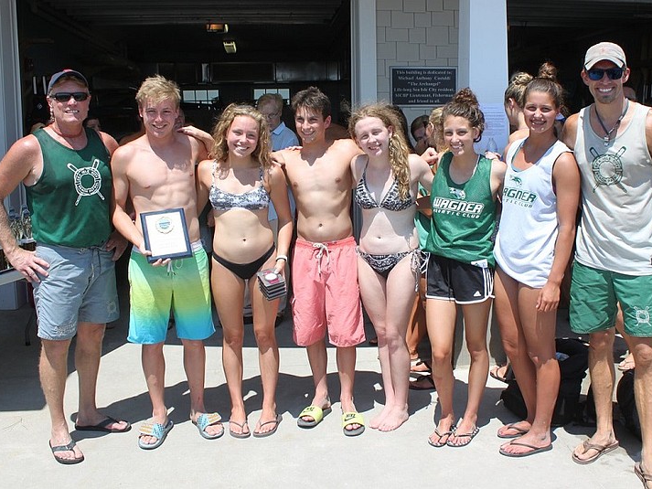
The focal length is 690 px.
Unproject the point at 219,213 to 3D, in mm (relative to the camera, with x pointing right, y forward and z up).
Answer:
(-578, 3771, 170)

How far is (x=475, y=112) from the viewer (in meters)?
3.51

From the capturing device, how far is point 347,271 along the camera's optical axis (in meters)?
3.85

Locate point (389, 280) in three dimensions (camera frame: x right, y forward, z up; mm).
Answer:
(347, 3784, -196)

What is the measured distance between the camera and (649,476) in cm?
315

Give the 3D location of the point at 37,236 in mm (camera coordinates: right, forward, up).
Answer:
(-1509, 3645, 43)

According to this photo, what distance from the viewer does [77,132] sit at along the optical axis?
12.0 ft

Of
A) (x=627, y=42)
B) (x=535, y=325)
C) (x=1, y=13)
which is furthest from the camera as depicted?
(x=627, y=42)

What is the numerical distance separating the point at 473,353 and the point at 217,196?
63.5 inches

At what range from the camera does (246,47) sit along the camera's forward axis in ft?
48.2

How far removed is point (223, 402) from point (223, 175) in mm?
1474

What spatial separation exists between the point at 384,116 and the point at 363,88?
9.11 ft

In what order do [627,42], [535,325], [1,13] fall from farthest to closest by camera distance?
1. [627,42]
2. [1,13]
3. [535,325]

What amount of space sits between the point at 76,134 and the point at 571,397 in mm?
3050

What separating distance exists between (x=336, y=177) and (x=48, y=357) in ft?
5.96

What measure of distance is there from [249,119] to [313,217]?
642mm

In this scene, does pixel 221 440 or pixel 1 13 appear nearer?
pixel 221 440

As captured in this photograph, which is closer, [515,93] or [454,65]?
[515,93]

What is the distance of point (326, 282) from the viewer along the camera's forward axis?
12.7 ft

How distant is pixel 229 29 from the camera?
12.2 metres

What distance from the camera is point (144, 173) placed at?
3661mm

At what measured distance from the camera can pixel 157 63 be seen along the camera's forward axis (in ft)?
50.1
